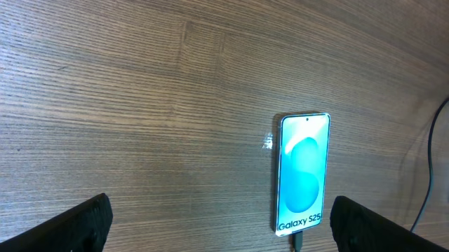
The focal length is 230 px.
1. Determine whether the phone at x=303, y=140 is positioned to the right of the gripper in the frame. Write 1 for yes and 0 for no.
1
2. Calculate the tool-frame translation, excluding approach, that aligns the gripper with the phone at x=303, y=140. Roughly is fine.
4 in to the right / 2 in down
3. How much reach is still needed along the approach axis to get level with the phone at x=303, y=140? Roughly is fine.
About 6 in
